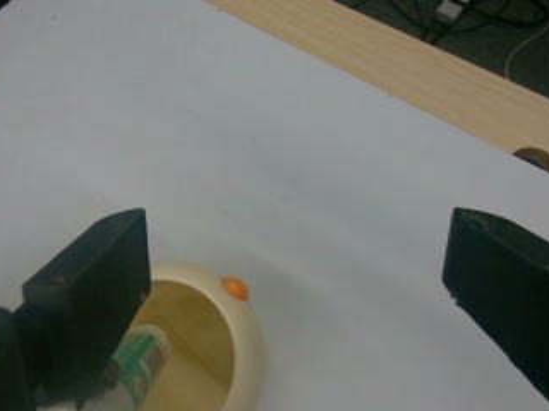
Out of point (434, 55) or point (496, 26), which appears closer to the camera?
point (434, 55)

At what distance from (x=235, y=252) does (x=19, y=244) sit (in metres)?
0.177

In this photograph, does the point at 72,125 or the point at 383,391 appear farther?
the point at 72,125

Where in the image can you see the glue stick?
(138, 360)

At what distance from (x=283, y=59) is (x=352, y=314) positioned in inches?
9.69

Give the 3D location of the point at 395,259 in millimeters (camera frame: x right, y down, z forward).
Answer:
(94, 42, 292)

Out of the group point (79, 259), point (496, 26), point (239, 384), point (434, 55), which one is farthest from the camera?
point (496, 26)

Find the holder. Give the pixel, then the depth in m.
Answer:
[246,329], 0.182 m

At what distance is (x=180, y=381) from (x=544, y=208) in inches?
12.33

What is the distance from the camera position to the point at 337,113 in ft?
1.120

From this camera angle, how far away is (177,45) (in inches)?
14.66

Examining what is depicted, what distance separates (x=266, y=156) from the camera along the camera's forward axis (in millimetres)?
325

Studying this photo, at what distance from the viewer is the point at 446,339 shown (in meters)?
0.271

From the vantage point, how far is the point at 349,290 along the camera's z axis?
0.929ft

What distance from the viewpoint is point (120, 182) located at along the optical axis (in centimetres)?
31.6

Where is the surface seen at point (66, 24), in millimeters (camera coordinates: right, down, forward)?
(-219, -190, 381)

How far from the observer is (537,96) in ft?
1.229

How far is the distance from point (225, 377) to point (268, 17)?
0.365 metres

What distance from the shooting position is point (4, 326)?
5.3 centimetres
